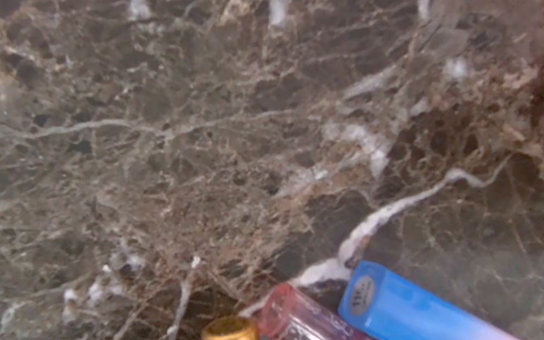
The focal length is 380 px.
**Tell me the distance from the viewpoint to point (169, 142). In centimeters, please.**
12.2cm

**Guess how far point (210, 123) is from the lens. In centimeters, please.**
12.6cm

**depth from camera for point (326, 214)
In centimeters, please.**
13.3cm

**What depth would a depth sensor at the camera report for point (465, 197)? In centimeters, please.**
14.6cm

**Looking at this photo, is point (518, 305) or point (182, 217) farther from where the picture was taken?**
Point (518, 305)

**How far back from the lens is point (21, 255)? In centimeters, please.**
10.8cm

